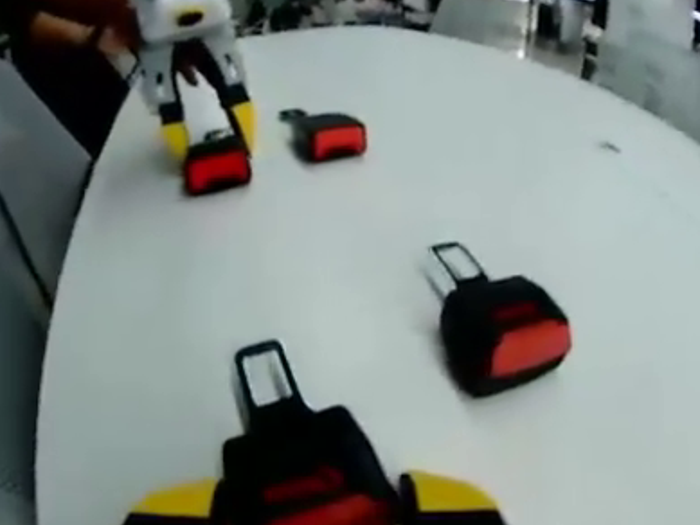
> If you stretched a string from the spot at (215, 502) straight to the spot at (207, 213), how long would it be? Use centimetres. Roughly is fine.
21 cm
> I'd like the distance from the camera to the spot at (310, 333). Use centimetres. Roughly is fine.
17 cm
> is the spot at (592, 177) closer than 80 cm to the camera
Yes
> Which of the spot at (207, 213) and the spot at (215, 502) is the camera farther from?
The spot at (207, 213)
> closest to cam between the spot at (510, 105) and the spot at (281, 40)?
The spot at (510, 105)
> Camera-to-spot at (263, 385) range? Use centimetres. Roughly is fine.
15 cm
